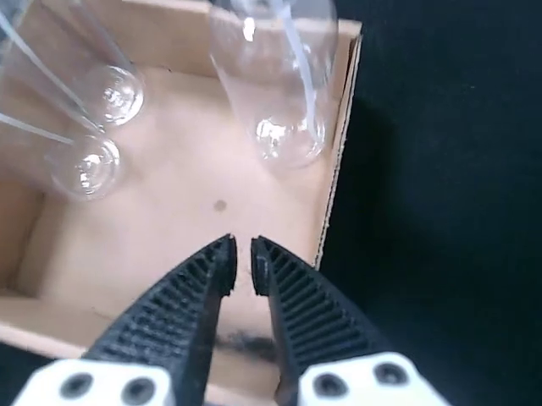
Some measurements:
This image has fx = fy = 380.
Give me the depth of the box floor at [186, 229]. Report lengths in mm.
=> 195 millimeters
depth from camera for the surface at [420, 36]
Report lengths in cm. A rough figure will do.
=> 20 centimeters
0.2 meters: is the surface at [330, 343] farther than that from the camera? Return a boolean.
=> false
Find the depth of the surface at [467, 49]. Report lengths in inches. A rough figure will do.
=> 8 inches
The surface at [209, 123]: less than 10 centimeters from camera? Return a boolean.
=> false
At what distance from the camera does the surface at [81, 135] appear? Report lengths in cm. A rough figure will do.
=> 21 centimeters
